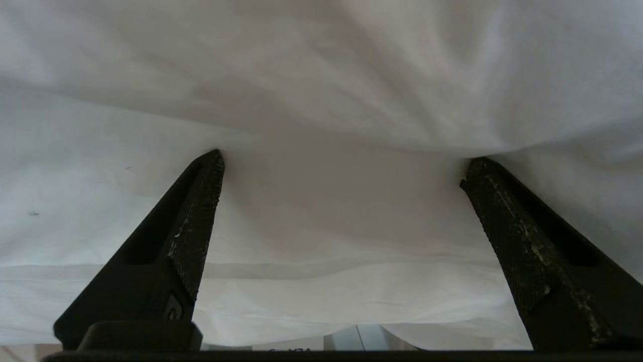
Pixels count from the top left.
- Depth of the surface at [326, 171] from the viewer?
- about 12.0cm
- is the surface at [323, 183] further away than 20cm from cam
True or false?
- false
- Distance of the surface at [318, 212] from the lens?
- about 12.5cm
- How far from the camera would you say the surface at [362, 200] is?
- about 12.2cm
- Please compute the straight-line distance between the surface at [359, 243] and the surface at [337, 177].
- about 3.0cm
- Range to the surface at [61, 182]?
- about 12.0cm
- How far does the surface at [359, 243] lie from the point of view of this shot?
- about 13.2cm
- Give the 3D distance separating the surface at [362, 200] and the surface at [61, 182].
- about 11.3cm
